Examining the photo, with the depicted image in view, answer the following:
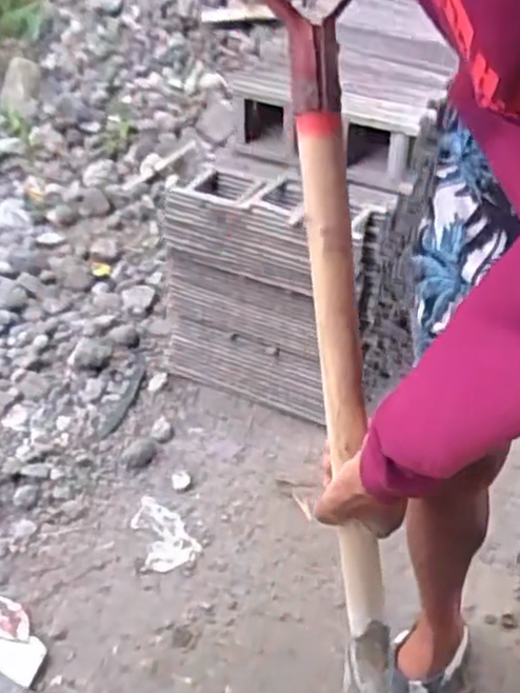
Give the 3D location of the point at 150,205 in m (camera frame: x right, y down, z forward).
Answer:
(-0.304, -0.393, 2.212)

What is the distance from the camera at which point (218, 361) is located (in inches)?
59.08

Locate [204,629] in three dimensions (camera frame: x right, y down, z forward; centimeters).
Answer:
(-8.3, 42.5, 107.6)

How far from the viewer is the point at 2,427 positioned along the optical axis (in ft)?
4.883

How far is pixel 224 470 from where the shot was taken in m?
1.318

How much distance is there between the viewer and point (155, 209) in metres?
2.202

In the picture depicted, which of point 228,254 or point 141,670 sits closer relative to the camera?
point 141,670

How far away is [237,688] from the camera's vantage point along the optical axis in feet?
3.251

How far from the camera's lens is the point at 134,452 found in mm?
1396

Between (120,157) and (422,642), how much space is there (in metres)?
1.892

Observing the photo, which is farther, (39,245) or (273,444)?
(39,245)

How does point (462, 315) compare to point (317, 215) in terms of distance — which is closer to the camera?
point (462, 315)

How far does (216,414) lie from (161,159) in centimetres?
113.4

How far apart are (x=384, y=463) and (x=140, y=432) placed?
98.1cm

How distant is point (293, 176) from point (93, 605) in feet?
2.682

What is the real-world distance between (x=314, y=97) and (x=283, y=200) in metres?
0.804

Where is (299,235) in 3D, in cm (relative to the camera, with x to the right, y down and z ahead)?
(7.4, -19.4, 133.5)

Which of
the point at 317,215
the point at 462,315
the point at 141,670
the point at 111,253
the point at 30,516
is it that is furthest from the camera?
the point at 111,253

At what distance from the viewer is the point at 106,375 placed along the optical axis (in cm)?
159.6

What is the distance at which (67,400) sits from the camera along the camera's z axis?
1537 millimetres

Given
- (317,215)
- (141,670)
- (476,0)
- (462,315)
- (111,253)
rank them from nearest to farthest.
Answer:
(476,0) → (462,315) → (317,215) → (141,670) → (111,253)

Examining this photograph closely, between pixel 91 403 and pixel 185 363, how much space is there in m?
0.205

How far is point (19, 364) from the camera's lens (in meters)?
1.645
